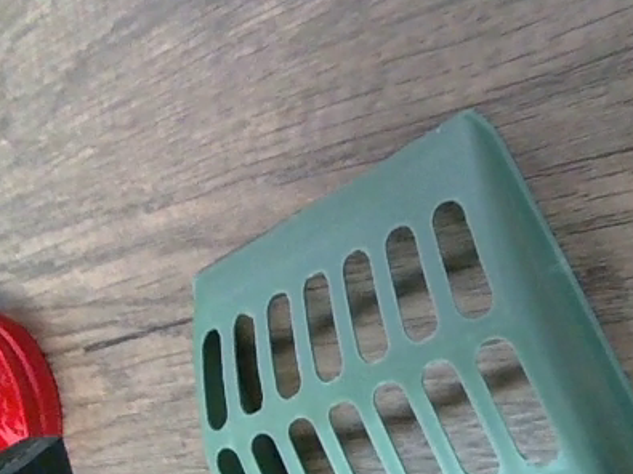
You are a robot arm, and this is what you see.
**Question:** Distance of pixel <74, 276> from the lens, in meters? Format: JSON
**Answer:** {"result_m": 0.190}

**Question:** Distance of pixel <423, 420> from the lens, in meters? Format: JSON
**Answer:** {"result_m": 0.110}

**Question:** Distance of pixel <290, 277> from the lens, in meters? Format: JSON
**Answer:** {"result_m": 0.134}

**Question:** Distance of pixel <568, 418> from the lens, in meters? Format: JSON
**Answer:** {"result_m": 0.098}

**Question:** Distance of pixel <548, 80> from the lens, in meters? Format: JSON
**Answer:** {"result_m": 0.114}

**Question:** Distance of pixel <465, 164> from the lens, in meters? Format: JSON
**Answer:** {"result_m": 0.112}

